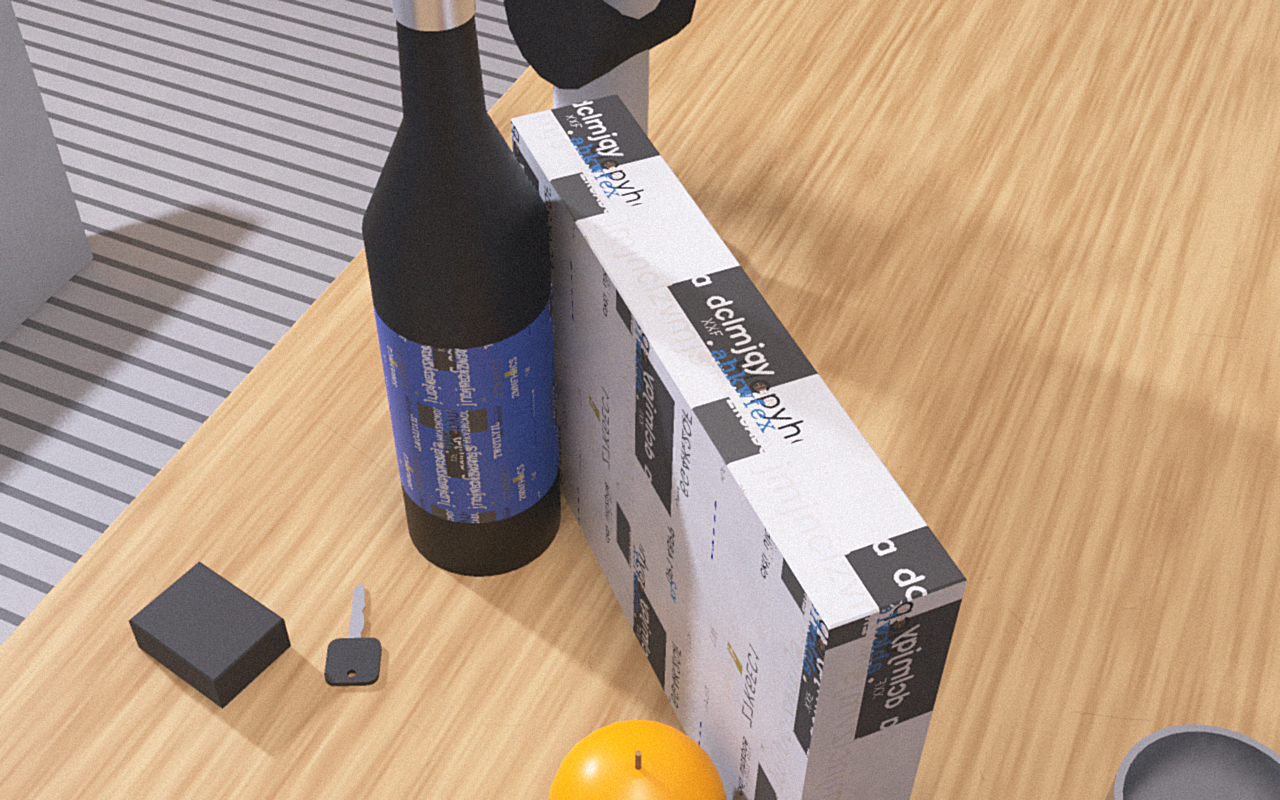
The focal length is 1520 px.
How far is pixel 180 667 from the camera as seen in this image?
0.68 metres

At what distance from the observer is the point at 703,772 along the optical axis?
1.936ft

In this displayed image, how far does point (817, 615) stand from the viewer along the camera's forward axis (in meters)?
0.47

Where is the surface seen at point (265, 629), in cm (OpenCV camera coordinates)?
(-16.7, 10.2, 67.8)

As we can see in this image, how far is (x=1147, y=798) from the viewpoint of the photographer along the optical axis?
59.0 cm

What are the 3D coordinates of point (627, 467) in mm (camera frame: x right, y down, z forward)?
(-5, 28, 635)

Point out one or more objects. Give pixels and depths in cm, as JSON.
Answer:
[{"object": "block", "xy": [210, 634], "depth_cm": 67.6}, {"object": "box", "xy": [730, 486], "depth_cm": 51.8}]

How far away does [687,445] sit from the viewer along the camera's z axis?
550 mm

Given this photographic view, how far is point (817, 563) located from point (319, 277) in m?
1.77

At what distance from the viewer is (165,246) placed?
220.5cm

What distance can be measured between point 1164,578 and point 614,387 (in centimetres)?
29.8

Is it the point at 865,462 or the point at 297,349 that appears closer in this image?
the point at 865,462

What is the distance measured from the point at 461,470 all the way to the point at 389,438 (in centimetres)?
12.8

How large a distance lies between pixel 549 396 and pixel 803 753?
0.22 metres

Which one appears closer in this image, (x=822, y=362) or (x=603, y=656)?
(x=603, y=656)

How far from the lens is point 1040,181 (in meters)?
0.95

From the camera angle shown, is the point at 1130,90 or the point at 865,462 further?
the point at 1130,90

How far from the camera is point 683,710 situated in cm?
66.0
